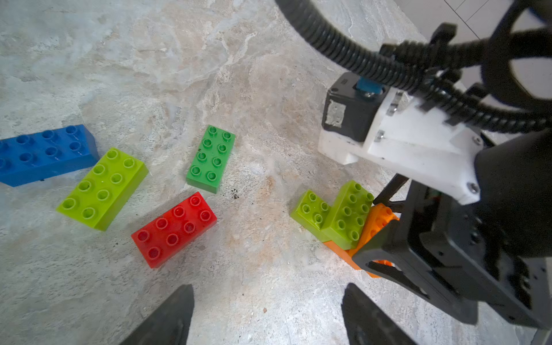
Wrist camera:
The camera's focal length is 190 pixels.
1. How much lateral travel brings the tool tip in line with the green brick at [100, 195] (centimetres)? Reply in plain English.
Relative to the jaws, the side-to-side position of the green brick at [100, 195] is 13.9 cm left.
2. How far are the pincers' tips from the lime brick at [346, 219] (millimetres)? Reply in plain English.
The lime brick at [346, 219] is located 125 mm from the end effector's fingertips.
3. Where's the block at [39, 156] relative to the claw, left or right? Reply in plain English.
In this image, the block at [39, 156] sits on the gripper's left.
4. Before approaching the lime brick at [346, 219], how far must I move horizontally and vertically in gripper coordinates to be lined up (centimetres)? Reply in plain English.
In the gripper frame, pointing the fingers straight at the lime brick at [346, 219] calls for a shift of 7.8 cm right and 3.2 cm down.
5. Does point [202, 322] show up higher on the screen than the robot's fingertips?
No.
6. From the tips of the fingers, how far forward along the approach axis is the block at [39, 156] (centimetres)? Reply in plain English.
The gripper's remaining advance to be level with the block at [39, 156] is 8.9 cm.
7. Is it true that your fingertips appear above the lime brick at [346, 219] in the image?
No.
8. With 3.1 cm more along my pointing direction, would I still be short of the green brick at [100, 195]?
Yes.
